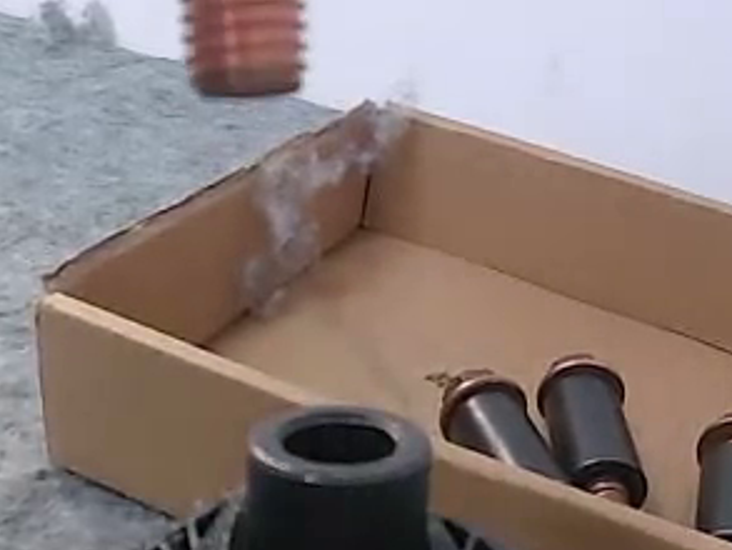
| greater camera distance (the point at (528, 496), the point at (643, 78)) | the point at (643, 78) |
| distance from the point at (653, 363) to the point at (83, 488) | 17 cm |
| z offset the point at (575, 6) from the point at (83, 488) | 17 cm |
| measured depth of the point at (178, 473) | 24 cm |
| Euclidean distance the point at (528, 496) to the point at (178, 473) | 8 cm |
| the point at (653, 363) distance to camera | 33 cm |
